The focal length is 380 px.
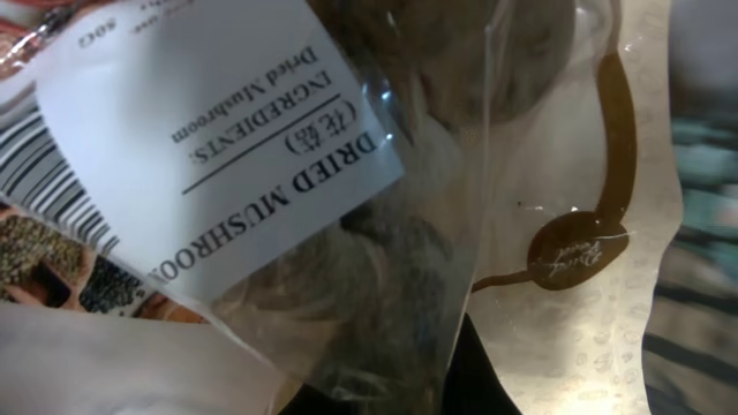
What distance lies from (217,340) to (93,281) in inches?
3.36

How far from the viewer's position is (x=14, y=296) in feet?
0.72

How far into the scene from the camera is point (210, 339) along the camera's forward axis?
258 millimetres

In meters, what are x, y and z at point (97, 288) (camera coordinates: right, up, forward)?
(-0.171, -0.051, 0.232)

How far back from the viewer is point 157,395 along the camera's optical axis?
24.7 centimetres

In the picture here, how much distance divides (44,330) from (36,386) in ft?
0.11

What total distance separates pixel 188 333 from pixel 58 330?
73 mm

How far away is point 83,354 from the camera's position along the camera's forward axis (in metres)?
0.23

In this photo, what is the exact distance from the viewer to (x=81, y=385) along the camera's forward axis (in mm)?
232

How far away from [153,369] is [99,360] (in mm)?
32

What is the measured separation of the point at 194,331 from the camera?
25.5 centimetres

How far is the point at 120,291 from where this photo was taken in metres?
0.24

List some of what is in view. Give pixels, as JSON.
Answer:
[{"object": "packet", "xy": [290, 173]}]

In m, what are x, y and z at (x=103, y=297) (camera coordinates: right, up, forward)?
(-0.169, -0.057, 0.234)

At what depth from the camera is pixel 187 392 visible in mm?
254
